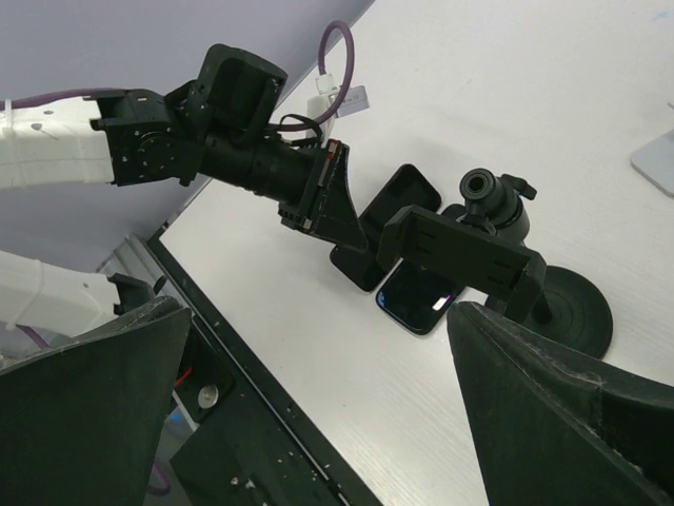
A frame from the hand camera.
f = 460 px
Where along the depth axis is the spot at pixel <43, 394>, counting from the camera? Use cm. Roughly is fine. Number only. 7
Would you say the spot at pixel <392, 115> or the spot at pixel <671, 95> is farther from the camera? spot at pixel <392, 115>
How far from the camera would you say the spot at pixel <492, 267> is? Use cm. Roughly is fine. Number only. 21
Can you measure the spot at pixel <392, 115> to the spot at pixel <671, 95>? Use cm. Roughly is fine. Number only. 33
What's the camera depth reading for the spot at pixel <83, 234>? Use cm. Roughly is fine. Number only. 74
Depth estimate for the spot at pixel <52, 227>, please. Use cm. Roughly is fine. Number only. 70
How far into the scene is the spot at pixel <437, 342>, counting from the camera? Use cm. Roughly is fine. Number only. 47
What's the spatial distance between the spot at pixel <52, 227> and the spot at pixel <492, 267>? Use cm. Roughly is fine. Number only. 72
